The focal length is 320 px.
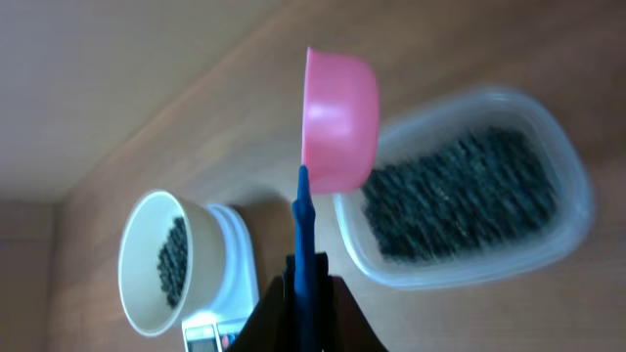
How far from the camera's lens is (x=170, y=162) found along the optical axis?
1.920ft

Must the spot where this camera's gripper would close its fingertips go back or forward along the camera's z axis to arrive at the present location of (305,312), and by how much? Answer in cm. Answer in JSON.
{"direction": "back", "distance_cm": 1.7}

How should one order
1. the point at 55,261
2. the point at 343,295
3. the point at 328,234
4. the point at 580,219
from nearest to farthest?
the point at 343,295 → the point at 580,219 → the point at 328,234 → the point at 55,261

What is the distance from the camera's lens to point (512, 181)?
23.0 cm

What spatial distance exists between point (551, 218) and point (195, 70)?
55.1 centimetres

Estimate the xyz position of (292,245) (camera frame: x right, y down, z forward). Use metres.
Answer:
(-0.020, 0.085, 0.382)

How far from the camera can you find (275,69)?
0.45 meters

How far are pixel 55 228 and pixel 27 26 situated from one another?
0.72 m

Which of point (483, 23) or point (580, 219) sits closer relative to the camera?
point (580, 219)

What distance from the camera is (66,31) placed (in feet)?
1.46

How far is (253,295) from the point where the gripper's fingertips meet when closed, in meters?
0.32

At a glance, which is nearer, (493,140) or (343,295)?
(343,295)

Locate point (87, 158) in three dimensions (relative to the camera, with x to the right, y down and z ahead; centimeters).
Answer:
(-54.2, -4.0, 76.6)

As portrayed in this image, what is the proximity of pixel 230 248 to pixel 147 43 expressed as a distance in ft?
1.14

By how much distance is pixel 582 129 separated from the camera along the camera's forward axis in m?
0.23

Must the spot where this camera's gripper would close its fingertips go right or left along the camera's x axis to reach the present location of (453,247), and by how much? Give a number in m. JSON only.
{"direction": "right", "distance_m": 0.107}

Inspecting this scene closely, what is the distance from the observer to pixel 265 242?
1.346 ft

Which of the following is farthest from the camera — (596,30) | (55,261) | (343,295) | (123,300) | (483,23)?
(55,261)

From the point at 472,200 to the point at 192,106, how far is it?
0.49 m

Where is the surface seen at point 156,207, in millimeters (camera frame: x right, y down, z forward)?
(-205, 43, 422)

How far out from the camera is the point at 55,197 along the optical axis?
3.024 ft

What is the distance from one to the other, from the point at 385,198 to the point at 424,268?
2.66 inches

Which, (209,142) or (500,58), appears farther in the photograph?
(209,142)

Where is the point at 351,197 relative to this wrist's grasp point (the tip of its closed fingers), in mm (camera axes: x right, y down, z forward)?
(36, -16, 179)

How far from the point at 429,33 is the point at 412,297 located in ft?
0.85

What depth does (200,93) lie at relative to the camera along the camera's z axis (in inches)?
22.07

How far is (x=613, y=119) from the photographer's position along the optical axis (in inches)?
8.87
